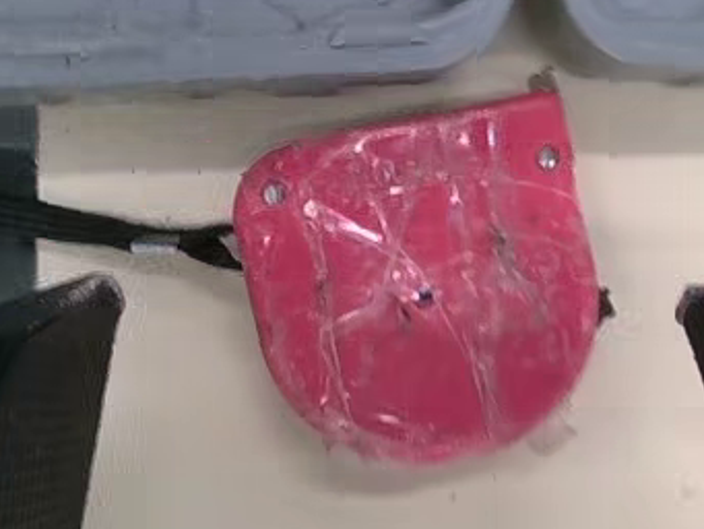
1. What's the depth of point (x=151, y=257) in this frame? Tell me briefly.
Roughly 13.8 cm from the viewpoint.
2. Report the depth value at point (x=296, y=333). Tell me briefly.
Around 12.8 cm.
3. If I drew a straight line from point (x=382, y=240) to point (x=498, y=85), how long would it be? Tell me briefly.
Looks like 3.7 cm.
